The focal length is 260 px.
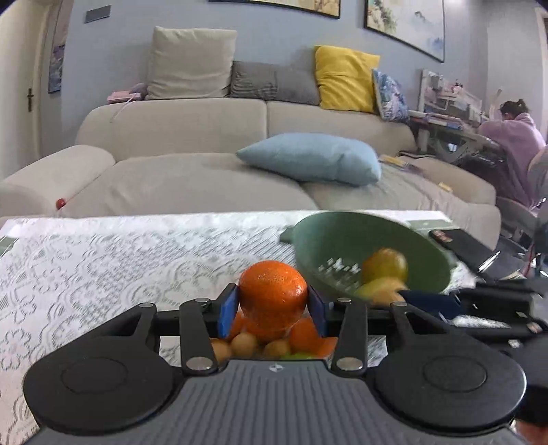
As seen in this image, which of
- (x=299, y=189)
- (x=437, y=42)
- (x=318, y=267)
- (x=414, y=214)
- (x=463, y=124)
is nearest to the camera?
(x=318, y=267)

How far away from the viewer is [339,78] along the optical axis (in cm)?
122.7

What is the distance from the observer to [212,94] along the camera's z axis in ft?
3.756

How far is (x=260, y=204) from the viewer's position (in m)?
0.599

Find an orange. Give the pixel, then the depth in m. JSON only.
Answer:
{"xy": [273, 294], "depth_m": 0.136}

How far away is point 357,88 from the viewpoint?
127.0cm

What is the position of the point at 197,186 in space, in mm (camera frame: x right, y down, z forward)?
(-204, -111, 644)

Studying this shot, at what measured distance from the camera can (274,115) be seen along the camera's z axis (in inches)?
47.45

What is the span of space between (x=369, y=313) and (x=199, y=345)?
2.63 inches

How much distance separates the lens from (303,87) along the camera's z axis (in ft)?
4.013

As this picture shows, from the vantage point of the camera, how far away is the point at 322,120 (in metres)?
1.259

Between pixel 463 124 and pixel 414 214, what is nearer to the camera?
pixel 414 214

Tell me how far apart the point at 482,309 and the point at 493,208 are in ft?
3.952

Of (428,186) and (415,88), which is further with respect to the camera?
(415,88)

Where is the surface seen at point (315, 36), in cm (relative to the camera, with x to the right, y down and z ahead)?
(23.6, -115.0, 119.4)

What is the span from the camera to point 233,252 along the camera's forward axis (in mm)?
397

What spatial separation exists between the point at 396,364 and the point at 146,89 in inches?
57.07

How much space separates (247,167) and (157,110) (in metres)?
0.653

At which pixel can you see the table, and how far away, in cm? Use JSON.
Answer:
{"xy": [102, 259], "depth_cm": 33.5}
